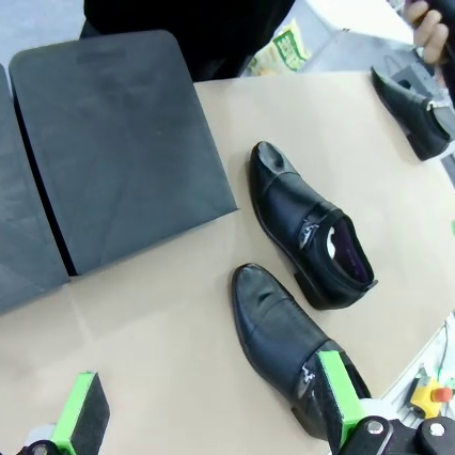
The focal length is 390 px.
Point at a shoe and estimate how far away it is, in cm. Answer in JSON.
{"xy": [307, 226], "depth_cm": 50.8}
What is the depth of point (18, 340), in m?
0.385
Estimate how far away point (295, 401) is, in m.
0.459
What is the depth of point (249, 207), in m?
0.560
